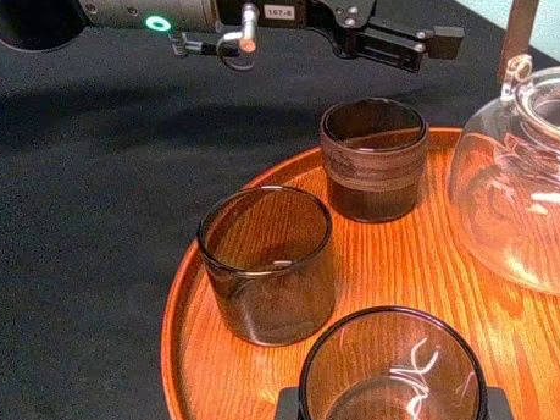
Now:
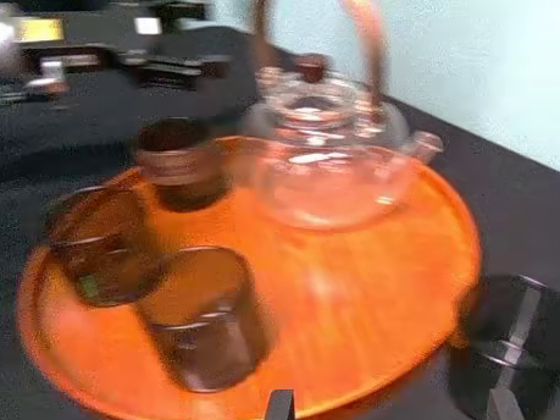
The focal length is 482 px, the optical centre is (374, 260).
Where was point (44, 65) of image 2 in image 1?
[244, 15]
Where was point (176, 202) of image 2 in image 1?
[353, 207]
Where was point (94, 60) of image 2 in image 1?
[298, 14]
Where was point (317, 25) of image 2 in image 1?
out of view
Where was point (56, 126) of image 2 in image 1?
[229, 76]
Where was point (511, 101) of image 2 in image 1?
out of view
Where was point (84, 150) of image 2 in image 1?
[254, 112]
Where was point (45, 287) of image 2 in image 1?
[192, 291]
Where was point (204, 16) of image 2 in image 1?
out of view
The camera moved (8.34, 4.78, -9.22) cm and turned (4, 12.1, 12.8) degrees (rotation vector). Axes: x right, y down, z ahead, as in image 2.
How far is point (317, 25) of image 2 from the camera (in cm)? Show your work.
In image 1: out of view, so can't triangulate
Estimated depth ≈ 68.1 cm
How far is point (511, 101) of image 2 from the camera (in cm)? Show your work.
In image 1: out of view, so can't triangulate
Estimated depth ≈ 48.8 cm
